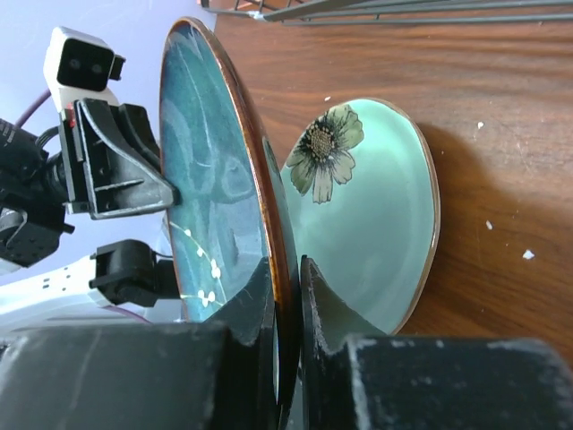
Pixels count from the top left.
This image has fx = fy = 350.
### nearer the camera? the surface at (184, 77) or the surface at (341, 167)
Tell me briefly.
The surface at (184, 77).

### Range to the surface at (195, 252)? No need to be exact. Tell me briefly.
Somewhere near 27 centimeters.

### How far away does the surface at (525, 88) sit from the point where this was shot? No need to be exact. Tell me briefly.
Depth: 20 centimeters.

